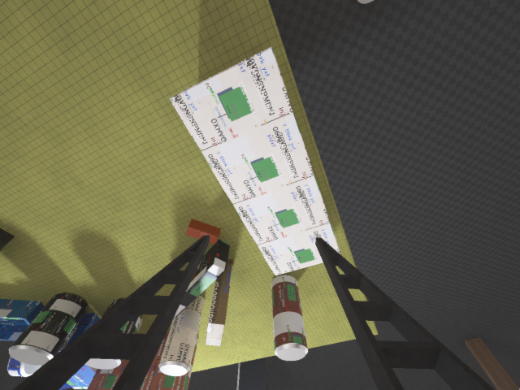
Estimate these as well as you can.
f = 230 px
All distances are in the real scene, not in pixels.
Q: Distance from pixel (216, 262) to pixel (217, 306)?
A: 6.6 centimeters
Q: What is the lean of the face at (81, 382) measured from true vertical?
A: 90 degrees
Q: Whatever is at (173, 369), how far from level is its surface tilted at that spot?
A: 0 degrees
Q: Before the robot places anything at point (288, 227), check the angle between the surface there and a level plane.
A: 0 degrees
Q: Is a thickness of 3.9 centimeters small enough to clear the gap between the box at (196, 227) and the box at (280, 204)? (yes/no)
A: yes
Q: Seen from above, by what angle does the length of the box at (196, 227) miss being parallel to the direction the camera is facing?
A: 65 degrees
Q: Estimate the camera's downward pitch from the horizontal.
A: 58 degrees
